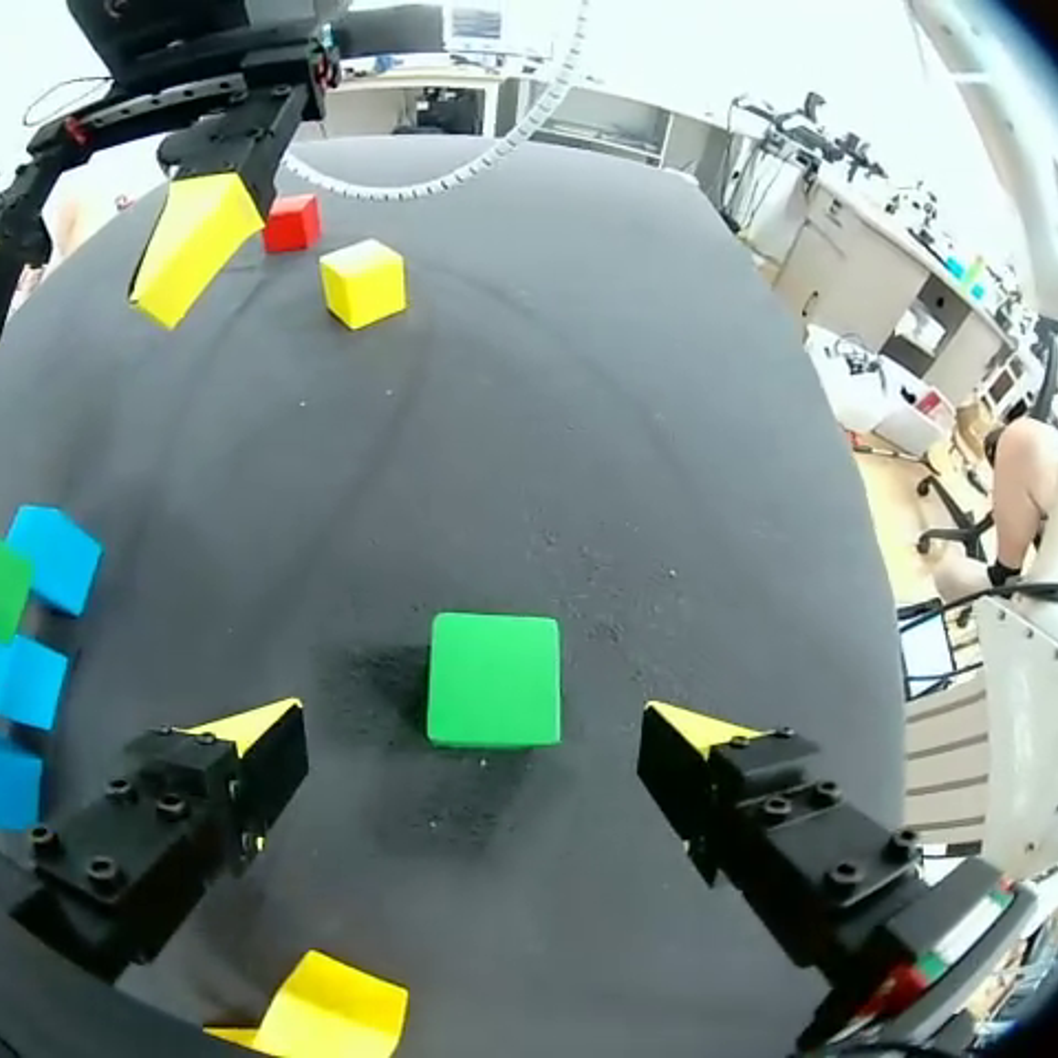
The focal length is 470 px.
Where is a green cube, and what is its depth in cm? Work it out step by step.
Position in the image: (492, 679)
Edges: (428, 681), (560, 681)
Apparent span = 560 − 428 = 132 px
Real span ≈ 3.1 cm
Depth = focal length × real span / apparent span = 470 × 3.1 / 132 = 11.0 cm
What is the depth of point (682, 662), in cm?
13.8
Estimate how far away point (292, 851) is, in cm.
10.5
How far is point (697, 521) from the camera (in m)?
0.163
